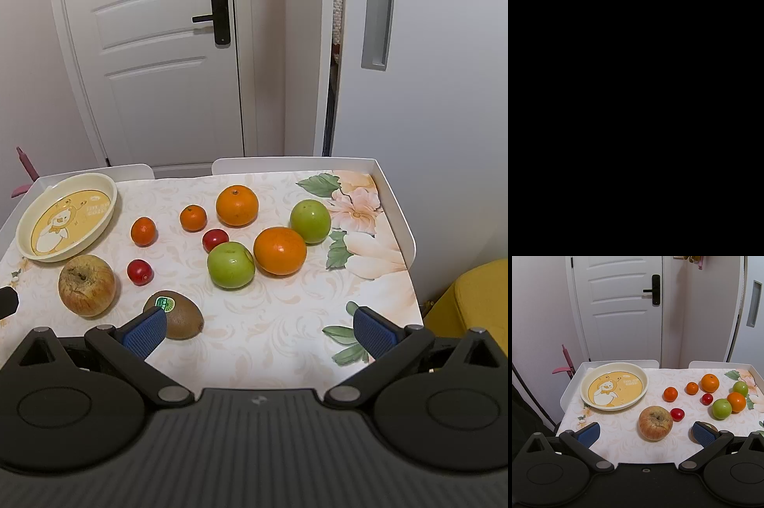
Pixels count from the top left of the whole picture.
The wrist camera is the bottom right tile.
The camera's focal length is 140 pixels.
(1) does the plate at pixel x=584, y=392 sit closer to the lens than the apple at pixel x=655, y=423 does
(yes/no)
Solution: No.
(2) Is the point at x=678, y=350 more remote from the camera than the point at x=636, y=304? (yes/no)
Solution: Yes.
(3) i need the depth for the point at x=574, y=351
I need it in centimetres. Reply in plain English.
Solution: I'd estimate 128.3 cm.
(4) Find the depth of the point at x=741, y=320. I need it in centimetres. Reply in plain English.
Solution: The camera is 40.8 cm from the point at x=741, y=320.
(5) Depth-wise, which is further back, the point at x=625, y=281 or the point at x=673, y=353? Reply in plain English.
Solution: The point at x=673, y=353 is more distant.
